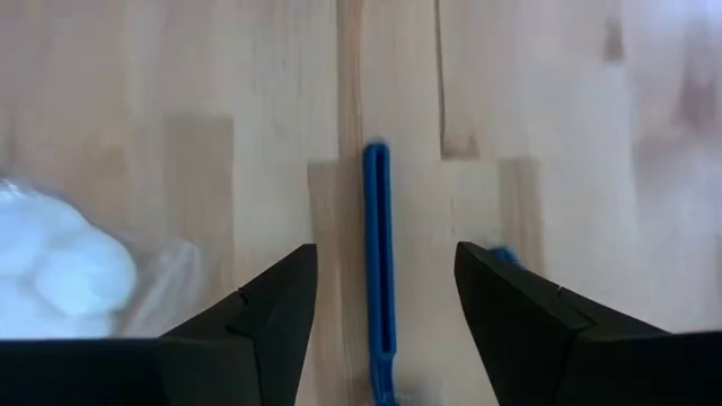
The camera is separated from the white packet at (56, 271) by 124 mm.
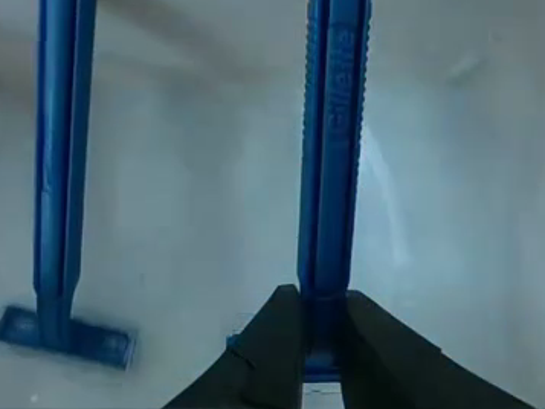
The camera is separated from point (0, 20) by 161 mm.
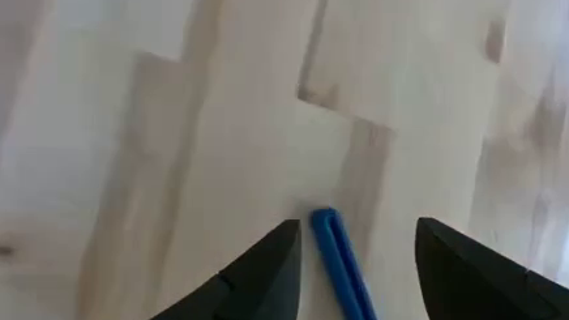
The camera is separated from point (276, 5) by 162 mm.
